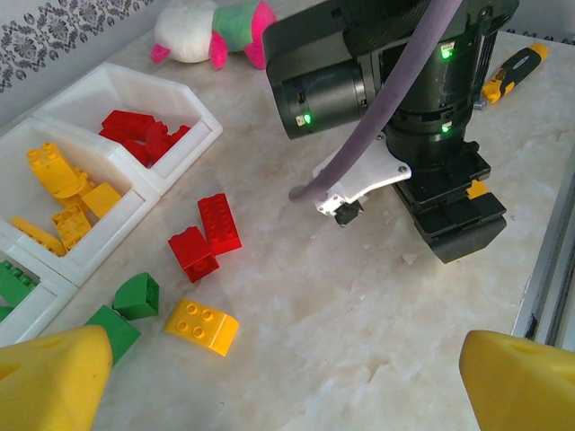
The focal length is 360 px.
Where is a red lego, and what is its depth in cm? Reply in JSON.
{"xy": [216, 215], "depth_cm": 37.2}
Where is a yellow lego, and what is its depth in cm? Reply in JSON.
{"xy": [207, 327], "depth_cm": 30.5}
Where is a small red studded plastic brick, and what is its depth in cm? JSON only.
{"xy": [132, 123], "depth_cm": 46.9}
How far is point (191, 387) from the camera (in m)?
0.296
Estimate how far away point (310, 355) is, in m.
0.303
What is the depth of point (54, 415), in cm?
7.3
